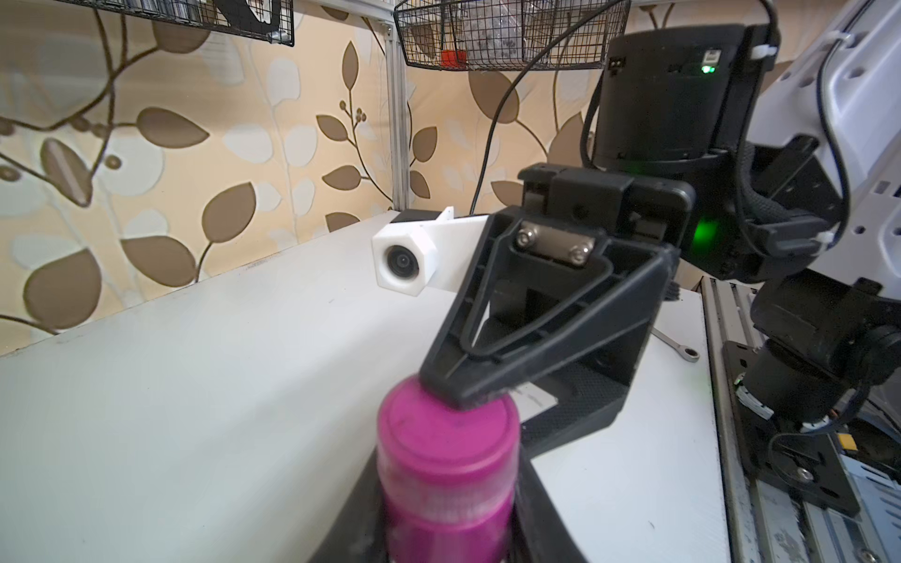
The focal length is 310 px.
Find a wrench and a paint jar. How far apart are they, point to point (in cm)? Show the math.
Wrench: pixel (690, 354), depth ≈ 38.8 cm
Paint jar: pixel (448, 454), depth ≈ 6.7 cm
Offset across the image ≈ 30.3 cm
Depth offset = 38.8 - 6.7 = 32.1 cm
Distance = √(offset across the image² + depth offset²) = √(30.3² + 32.1²) = 44.1 cm
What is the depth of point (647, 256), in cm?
10.5
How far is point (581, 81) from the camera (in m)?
0.587
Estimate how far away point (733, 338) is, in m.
0.428
